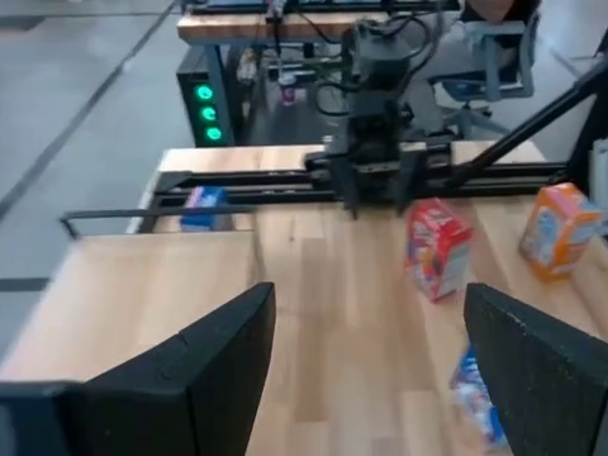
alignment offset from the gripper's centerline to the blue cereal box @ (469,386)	12.4 centimetres to the right, 23.8 centimetres down
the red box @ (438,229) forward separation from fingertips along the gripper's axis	37.1 centimetres
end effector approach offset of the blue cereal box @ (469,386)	24.4 centimetres
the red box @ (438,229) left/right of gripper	right
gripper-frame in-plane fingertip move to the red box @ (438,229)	11.0 centimetres to the right, 11.2 centimetres down
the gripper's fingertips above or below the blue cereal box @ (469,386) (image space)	above
